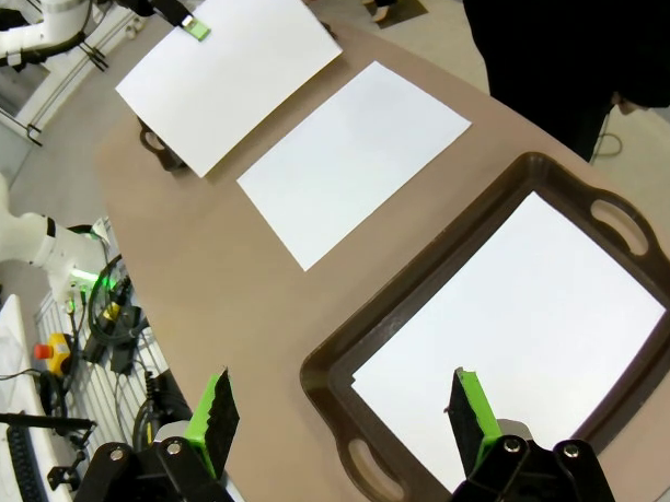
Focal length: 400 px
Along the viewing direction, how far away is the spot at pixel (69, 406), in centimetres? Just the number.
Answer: 78
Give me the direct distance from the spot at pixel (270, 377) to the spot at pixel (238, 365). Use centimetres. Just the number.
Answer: 5
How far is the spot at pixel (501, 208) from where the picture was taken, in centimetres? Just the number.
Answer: 43
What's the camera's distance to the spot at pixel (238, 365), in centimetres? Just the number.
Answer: 49
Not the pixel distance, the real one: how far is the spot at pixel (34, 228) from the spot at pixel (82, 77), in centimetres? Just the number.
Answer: 386
